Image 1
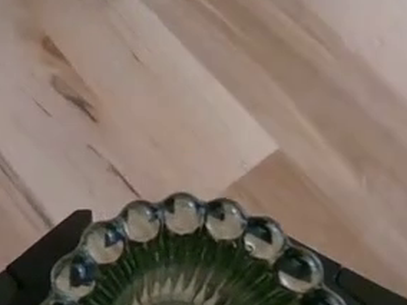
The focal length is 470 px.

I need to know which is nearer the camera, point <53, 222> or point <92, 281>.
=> Point <92, 281>.
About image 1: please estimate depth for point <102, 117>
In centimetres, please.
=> 19.7 cm.
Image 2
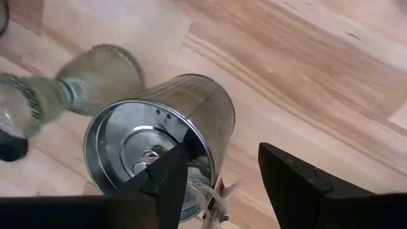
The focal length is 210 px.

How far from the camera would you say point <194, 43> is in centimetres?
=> 16.7 cm.
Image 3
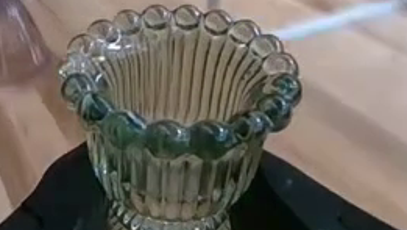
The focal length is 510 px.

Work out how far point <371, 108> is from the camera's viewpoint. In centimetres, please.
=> 35.0 cm.
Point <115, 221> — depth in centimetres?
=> 9.2 cm.
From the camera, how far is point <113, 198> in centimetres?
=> 8.7 cm.
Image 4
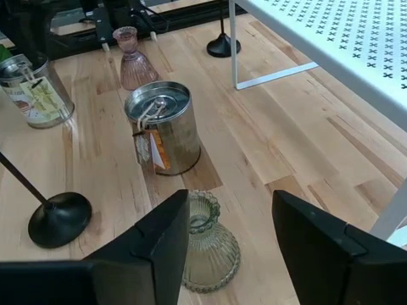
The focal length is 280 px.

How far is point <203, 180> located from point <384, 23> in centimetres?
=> 24.6 cm.
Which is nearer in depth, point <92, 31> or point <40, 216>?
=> Point <40, 216>.
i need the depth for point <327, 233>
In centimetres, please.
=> 6.7 cm.
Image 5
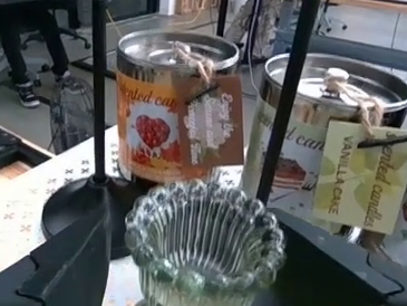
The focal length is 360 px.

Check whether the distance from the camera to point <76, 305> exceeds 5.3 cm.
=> Yes.
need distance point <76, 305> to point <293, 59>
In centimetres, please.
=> 10.2 cm.
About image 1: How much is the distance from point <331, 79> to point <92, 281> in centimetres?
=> 15.8 cm.
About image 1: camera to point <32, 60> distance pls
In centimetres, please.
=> 20.4 cm.
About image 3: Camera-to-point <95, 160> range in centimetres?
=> 8.7 cm.
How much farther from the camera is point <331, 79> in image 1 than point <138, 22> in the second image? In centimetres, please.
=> 3.7 cm.
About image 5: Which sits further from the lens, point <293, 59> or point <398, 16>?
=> Point <398, 16>.
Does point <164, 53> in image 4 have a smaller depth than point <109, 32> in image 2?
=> No.
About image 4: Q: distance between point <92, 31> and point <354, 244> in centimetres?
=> 71.2 cm.
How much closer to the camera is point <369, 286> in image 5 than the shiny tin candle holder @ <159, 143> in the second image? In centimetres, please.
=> 4.9 cm.
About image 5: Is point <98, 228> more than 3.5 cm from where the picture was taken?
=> Yes.
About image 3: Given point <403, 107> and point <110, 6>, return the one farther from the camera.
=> Point <110, 6>.
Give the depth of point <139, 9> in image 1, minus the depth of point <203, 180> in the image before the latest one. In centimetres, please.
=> -12.5 cm.
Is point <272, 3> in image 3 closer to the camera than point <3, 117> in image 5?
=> Yes.
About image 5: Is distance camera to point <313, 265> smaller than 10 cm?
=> Yes.
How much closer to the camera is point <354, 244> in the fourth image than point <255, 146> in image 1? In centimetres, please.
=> 13.5 cm.
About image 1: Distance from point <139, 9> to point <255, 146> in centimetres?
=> 8.5 cm.
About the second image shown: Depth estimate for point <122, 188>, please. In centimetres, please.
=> 6.0 cm.
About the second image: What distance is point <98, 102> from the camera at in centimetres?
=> 17.9 cm.
